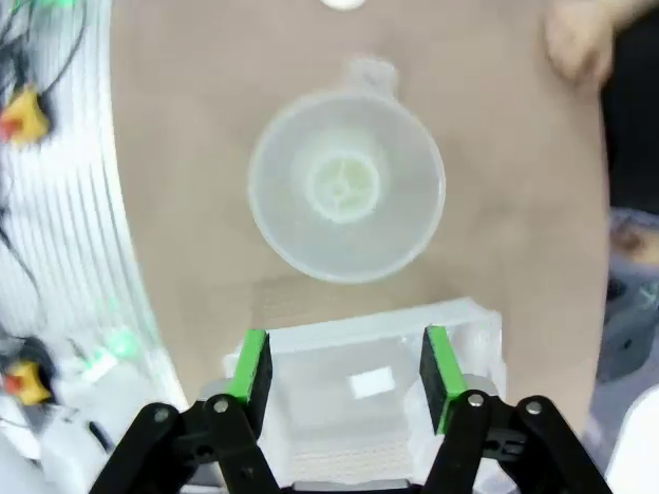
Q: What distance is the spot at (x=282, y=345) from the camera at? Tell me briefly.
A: The distance between the lens and the spot at (x=282, y=345) is 39.1 cm.
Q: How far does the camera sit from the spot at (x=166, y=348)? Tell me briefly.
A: In camera coordinates, the spot at (x=166, y=348) has a depth of 45.7 cm.
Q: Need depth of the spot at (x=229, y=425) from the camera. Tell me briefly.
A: The distance between the lens and the spot at (x=229, y=425) is 9.0 cm.
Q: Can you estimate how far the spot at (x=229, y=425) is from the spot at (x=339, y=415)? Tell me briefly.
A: The distance from the spot at (x=339, y=415) to the spot at (x=229, y=425) is 42.3 cm.
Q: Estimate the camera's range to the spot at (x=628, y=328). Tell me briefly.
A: The spot at (x=628, y=328) appears at a camera distance of 94.0 cm.
